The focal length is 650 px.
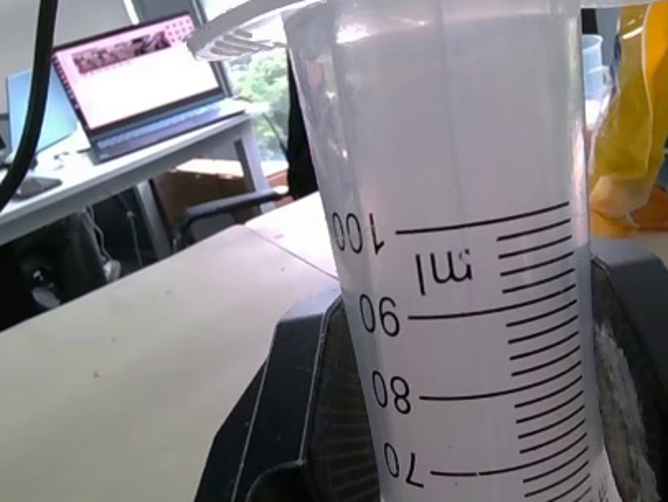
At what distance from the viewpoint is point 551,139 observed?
0.239 feet

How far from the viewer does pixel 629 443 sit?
0.232 ft

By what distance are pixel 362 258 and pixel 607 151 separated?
33.5cm

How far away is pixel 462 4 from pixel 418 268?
29 mm

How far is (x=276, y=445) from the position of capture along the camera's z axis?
0.07 m

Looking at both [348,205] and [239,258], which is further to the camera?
[239,258]

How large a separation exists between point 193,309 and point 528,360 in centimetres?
39.9

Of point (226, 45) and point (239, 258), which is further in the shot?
point (239, 258)

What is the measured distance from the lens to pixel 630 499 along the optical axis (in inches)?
2.83

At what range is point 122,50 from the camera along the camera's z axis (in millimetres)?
1412

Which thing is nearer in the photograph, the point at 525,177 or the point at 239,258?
the point at 525,177

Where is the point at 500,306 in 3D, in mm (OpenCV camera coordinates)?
(19, 6, 74)

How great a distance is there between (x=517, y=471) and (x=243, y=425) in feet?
0.12

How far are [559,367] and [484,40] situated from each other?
1.55 inches

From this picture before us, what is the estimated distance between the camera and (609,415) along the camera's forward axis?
0.08 metres

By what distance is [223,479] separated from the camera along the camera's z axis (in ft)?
0.21

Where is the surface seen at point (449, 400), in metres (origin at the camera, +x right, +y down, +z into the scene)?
(0.014, 0.018, 0.078)

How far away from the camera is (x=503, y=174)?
7.1 cm

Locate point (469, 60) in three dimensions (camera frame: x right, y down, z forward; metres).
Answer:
(0.015, -0.021, 0.070)

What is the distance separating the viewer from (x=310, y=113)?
0.263 ft

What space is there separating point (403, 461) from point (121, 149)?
130.5cm
